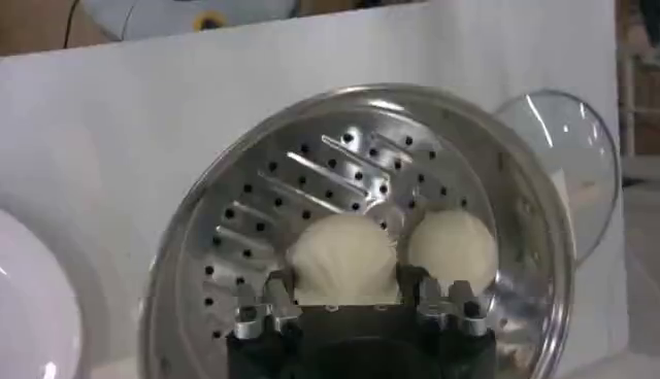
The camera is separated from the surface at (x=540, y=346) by 25.7 cm.
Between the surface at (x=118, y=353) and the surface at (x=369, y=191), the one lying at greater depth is the surface at (x=118, y=353).
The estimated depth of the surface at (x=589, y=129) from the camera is 51.5 cm.
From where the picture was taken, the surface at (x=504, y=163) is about 24.8 cm away.
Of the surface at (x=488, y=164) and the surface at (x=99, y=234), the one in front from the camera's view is the surface at (x=488, y=164).
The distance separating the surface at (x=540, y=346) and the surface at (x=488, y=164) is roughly 14.7 cm.
